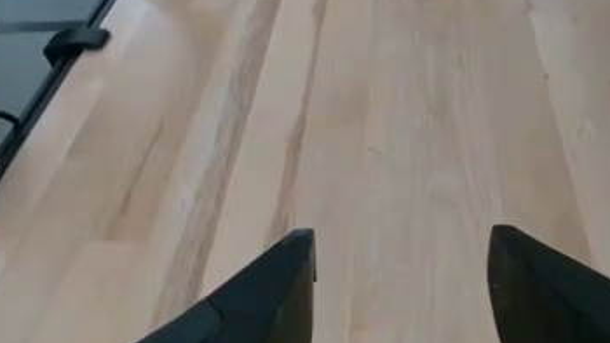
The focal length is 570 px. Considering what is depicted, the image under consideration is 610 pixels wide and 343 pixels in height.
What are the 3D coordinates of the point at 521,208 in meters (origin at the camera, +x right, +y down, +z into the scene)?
(0.139, 0.024, 0.355)

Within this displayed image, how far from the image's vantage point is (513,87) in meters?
0.431

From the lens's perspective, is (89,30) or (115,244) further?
(89,30)

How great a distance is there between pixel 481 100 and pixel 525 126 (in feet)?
0.135

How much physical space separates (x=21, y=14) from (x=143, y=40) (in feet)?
7.310

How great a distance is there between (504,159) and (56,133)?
35.4 cm

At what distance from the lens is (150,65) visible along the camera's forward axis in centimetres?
52.2

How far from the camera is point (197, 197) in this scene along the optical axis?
1.326 ft

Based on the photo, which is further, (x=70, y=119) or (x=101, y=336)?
(x=70, y=119)

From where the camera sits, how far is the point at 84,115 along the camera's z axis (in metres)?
0.487

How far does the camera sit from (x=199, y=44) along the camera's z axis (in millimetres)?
532

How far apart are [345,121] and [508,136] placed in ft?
0.395

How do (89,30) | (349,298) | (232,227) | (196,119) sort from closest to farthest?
(349,298)
(232,227)
(196,119)
(89,30)

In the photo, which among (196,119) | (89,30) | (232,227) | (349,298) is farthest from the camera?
(89,30)

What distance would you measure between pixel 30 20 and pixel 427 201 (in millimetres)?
2450

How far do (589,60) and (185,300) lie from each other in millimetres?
357

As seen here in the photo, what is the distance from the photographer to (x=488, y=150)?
393 mm

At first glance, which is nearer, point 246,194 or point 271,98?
point 246,194

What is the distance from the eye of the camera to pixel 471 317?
31.3 cm

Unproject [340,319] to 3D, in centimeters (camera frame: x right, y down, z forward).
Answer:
(2.1, 8.4, 32.5)

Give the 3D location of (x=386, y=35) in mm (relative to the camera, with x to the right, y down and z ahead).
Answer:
(73, -122, 501)

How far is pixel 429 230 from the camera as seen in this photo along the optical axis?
355 mm

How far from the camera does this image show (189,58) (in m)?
0.519
